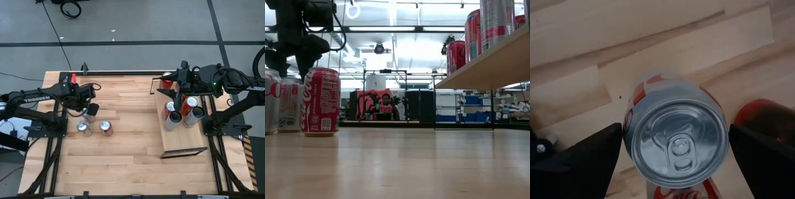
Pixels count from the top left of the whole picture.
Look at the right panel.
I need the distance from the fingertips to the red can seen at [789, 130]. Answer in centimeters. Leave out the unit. 11.9
